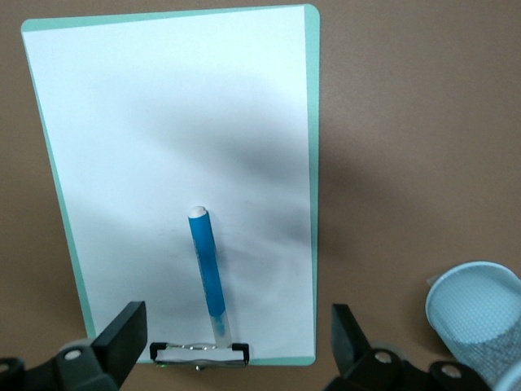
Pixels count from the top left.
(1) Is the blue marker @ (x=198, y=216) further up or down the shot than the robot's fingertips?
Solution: Up
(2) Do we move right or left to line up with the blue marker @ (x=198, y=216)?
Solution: Left
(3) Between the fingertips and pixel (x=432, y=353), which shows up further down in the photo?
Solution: Pixel (x=432, y=353)
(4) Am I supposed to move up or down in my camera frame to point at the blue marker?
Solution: Up
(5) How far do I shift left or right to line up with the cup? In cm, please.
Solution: Right by 20.2 centimetres
